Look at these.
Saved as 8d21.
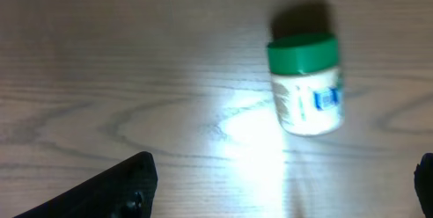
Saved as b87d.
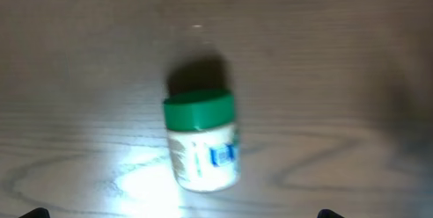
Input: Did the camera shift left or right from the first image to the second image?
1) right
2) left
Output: 1
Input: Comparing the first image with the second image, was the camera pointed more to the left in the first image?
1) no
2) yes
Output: 2
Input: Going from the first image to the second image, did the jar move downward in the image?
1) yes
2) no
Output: 1
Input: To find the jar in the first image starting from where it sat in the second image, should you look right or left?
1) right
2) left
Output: 1
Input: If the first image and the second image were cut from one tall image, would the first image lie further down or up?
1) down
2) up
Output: 1
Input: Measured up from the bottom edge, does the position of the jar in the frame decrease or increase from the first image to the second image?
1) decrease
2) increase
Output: 1
